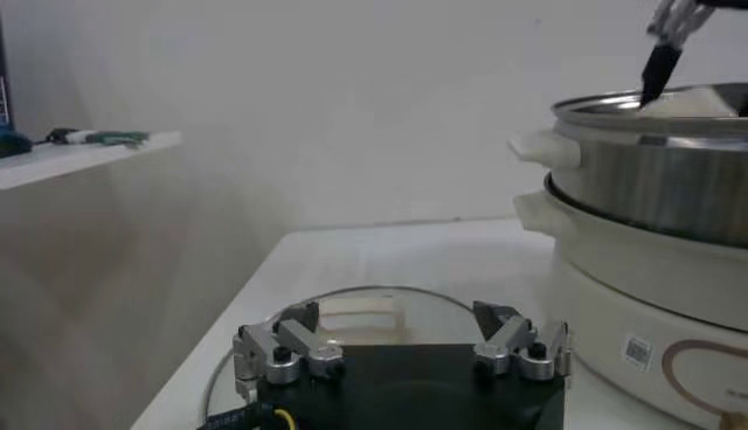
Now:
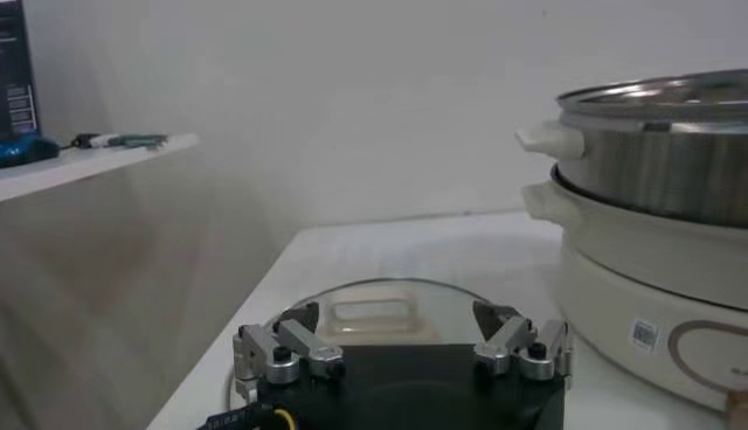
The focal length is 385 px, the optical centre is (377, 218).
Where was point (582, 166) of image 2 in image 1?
[578, 178]
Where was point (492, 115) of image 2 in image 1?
[484, 121]
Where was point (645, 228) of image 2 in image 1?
[641, 243]
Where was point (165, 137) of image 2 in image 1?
[146, 135]
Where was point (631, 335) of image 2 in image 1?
[624, 352]
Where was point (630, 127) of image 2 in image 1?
[627, 140]
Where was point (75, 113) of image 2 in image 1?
[53, 108]
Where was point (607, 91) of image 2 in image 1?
[603, 101]
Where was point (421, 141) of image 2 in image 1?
[411, 146]
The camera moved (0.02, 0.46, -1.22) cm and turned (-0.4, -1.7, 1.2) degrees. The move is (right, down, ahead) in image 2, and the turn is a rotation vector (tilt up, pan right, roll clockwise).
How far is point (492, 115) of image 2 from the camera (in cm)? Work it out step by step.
Match in image 1: (484, 121)
Lens distortion: small
With the camera's turn undone = (484, 121) rotated by (0.4, 1.7, -1.2) degrees = (495, 115)
Disparity in x = 495 − 492 = 3 px, too small to triangulate
Estimated depth ≈ 65.4 cm
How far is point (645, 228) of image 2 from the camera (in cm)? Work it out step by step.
Match in image 1: (641, 243)
Lens distortion: small
With the camera's turn undone = (641, 243) rotated by (0.4, 1.7, -1.2) degrees = (658, 235)
Disparity in x = 658 − 645 = 13 px
Pixels from centre = 658 − 377 = 281 px
Depth = (focal length × move right − pixels from centre × move ahead) ÷ disparity = (385 × 0.02 − 281 × (-1.22)) ÷ 13 = (7.7 − (-342.82)) ÷ 13 = 350.52 ÷ 13 = 27.0 cm
